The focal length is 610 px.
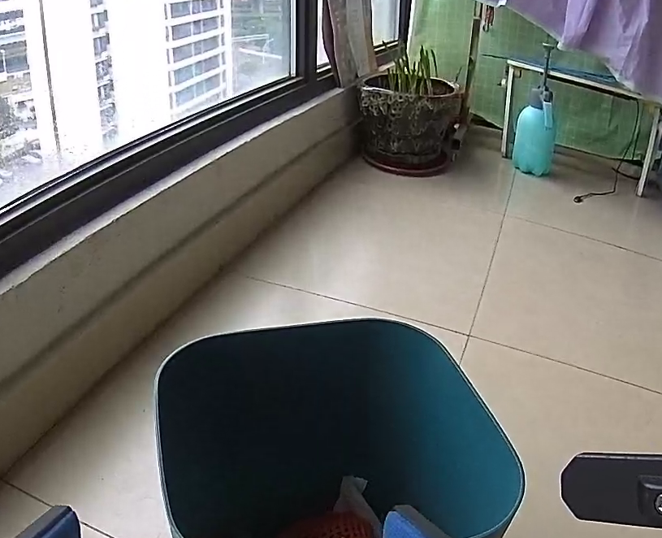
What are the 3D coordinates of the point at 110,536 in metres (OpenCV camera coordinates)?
(-0.244, 0.297, 0.606)

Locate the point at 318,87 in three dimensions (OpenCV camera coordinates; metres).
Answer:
(-0.024, -0.494, 1.618)

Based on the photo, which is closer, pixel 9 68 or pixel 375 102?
pixel 9 68

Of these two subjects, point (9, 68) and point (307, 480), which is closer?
point (307, 480)

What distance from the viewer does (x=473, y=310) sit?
3.615 feet

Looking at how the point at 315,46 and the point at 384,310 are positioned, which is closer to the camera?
the point at 384,310

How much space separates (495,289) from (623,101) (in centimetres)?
122.8

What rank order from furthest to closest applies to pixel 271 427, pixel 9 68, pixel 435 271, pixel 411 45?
pixel 411 45, pixel 435 271, pixel 9 68, pixel 271 427

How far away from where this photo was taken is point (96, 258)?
833 millimetres

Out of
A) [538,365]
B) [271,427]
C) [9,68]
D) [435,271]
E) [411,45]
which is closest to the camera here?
[271,427]

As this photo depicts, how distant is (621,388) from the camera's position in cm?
92.5

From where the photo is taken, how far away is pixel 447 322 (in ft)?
3.462

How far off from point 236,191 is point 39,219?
0.487 meters

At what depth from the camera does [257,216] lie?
1.297 m

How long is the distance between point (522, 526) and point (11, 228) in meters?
0.738

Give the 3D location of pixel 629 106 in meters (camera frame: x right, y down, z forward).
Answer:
(1.057, -0.602, 1.930)

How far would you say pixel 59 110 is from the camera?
81.8 centimetres

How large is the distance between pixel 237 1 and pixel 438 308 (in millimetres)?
757

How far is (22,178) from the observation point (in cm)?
77.4

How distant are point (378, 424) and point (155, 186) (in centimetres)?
61.1

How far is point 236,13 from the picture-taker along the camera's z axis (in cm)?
123.1

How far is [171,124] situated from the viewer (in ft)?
3.522

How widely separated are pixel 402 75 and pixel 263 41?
0.615 metres
